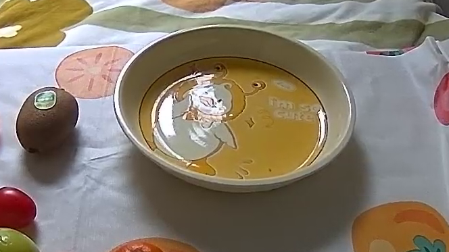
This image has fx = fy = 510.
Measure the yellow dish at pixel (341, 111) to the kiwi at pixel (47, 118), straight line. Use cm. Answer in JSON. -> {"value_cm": 24.4}
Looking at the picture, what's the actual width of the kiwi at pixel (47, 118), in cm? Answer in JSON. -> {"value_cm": 5.2}
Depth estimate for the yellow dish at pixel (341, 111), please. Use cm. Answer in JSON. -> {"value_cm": 41.3}
